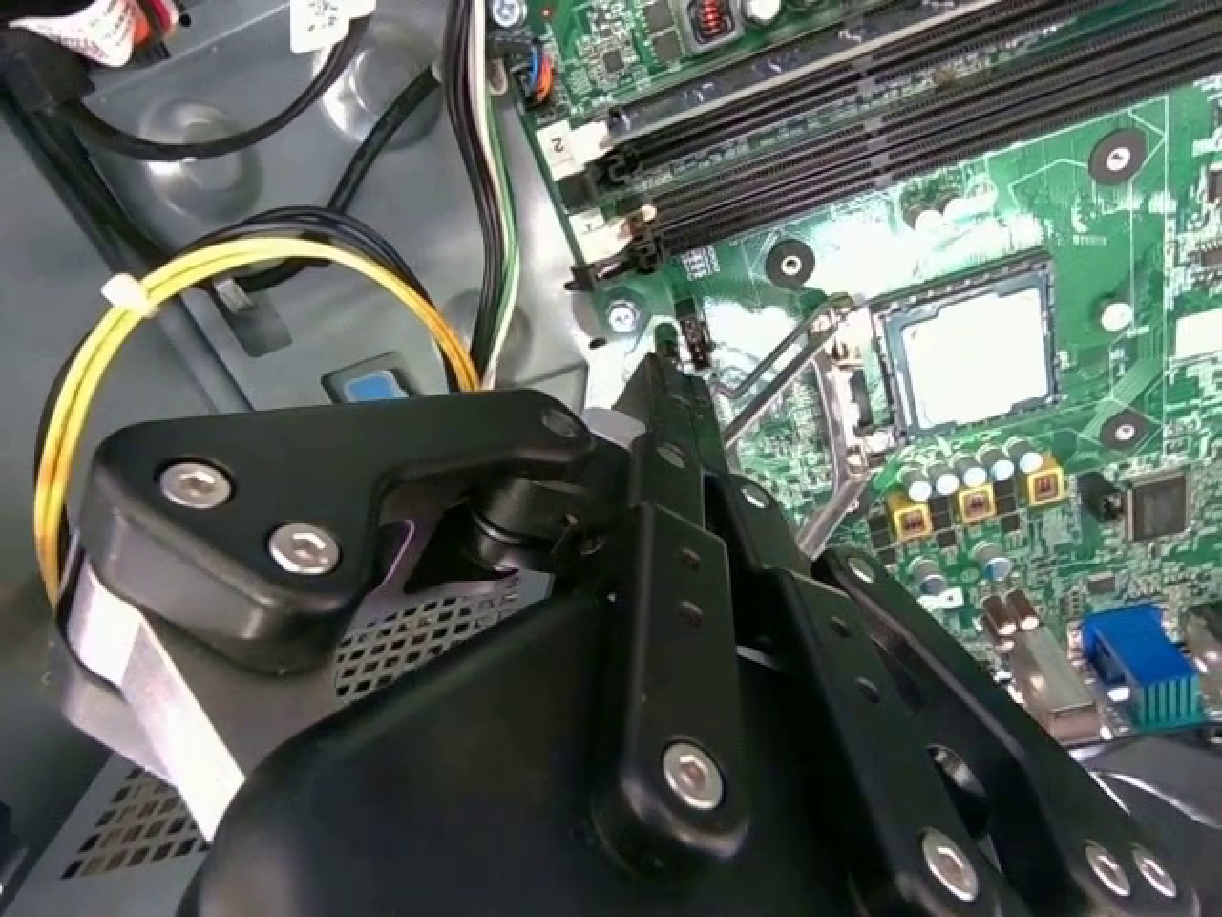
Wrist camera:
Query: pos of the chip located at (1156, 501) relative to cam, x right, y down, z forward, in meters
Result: (0.157, 0.014, 0.215)
